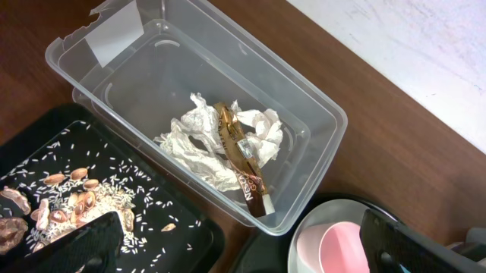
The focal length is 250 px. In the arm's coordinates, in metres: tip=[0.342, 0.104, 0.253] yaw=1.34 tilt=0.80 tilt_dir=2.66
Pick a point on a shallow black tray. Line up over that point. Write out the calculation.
Shallow black tray: at (68, 125)
Where the gripper would land: (195, 217)
Gap right in the image ≈ -0.175 m
Gap up in the image ≈ 0.116 m
Image right, in the arm's axes = (cos(yaw), sin(yaw)) = (cos(1.34), sin(1.34)) = (0.229, 0.973)
Image up, in the arm's axes = (-sin(yaw), cos(yaw)) = (-0.973, 0.229)
Move = gap right × image right + gap up × image up = -0.175 × (0.229, 0.973) + 0.116 × (-0.973, 0.229) = (-0.153, -0.144) m
New position = tip + move = (0.342, 0.104) + (-0.153, -0.144) = (0.189, -0.040) m
Distance to move = √((-0.153)² + (-0.144)²) = 0.210 m
Lined up already (within 0.02 m)? 0.210 ≥ 0.02, so no
